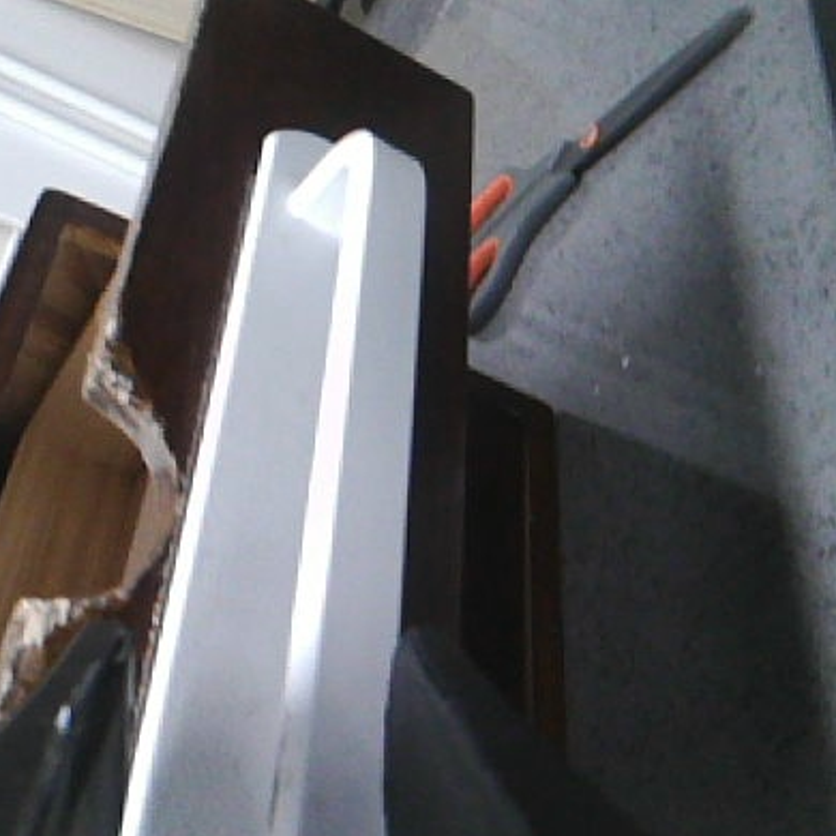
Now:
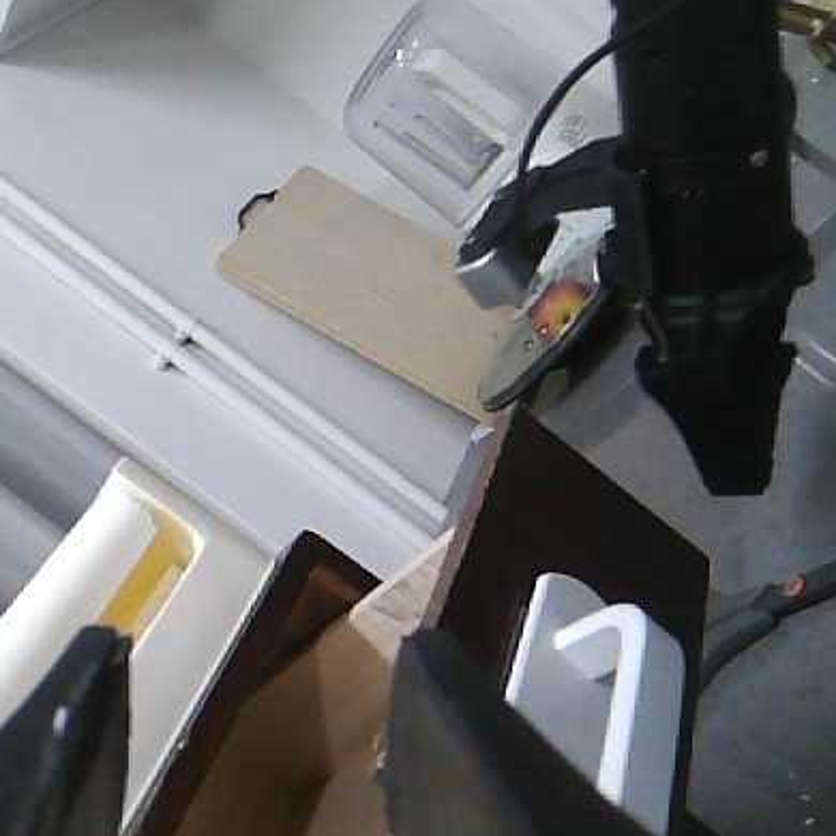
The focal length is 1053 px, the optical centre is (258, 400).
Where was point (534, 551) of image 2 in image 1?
[258, 109]
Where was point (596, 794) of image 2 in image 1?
on the gripper
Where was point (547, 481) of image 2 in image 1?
[268, 33]
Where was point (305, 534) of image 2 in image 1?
[47, 194]
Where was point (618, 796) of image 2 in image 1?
[351, 335]
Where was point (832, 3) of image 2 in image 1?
out of view
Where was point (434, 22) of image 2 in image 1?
out of view
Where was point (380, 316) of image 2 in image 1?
out of view
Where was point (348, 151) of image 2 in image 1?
out of view
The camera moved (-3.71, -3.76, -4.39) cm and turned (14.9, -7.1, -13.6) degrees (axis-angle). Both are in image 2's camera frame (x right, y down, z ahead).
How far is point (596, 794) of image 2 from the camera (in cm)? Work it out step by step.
In image 1: it moves with the camera, so can't triangulate
Depth: about 8.0 cm
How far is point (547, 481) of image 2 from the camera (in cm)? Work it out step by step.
In image 1: (268, 33)
Lens distortion: small
With the camera's turn undone = (268, 33) rotated by (-14.9, 7.1, 13.6) degrees = (446, 343)
Parallax in y = 343 - 481 = -138 px
Pixels from centre = 343 - 400 = -57 px
Depth = (focal length * move down - pixels from centre * move ahead) / parallax = (1053 * (-3.76) - (-57) * (-4.39)) / (-138) = (-3959.28 - 250.23) / (-138) = -4209.51 / (-138) = 30.5 cm
